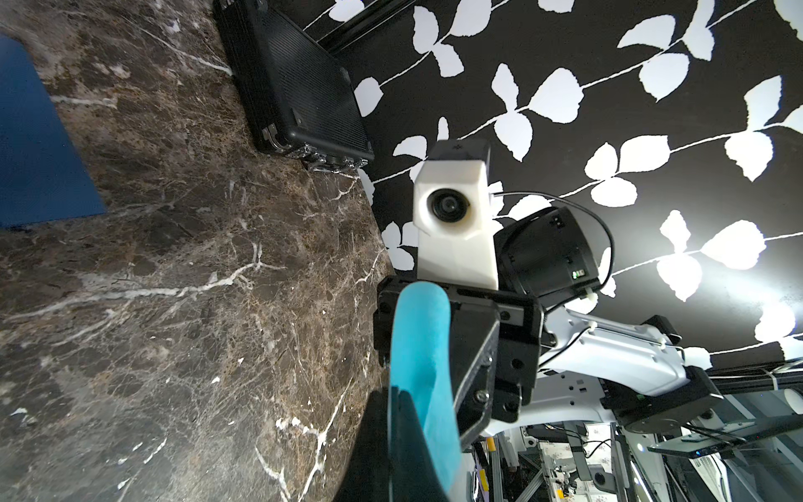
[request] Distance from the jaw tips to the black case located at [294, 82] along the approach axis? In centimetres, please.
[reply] 39.8 cm
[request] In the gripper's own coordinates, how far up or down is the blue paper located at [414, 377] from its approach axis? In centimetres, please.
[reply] up: 1.0 cm
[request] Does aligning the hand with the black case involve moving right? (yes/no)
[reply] no
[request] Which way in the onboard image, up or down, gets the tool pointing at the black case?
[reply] up
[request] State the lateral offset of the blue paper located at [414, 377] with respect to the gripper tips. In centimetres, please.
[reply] right: 0.6 cm
